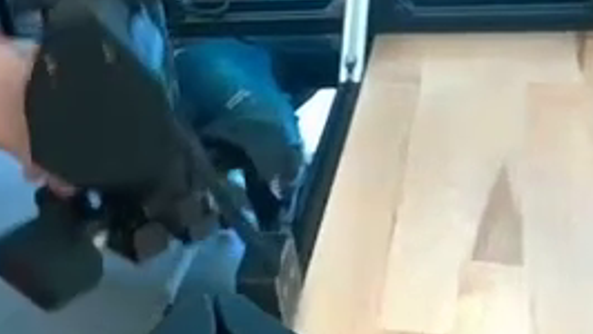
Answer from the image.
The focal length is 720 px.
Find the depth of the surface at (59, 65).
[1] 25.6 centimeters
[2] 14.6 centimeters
[1] 25.6 centimeters
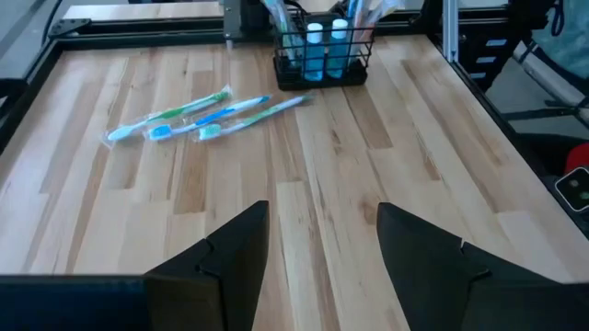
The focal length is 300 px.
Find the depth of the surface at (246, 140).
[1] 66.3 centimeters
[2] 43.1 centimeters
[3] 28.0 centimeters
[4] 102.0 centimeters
[2] 43.1 centimeters
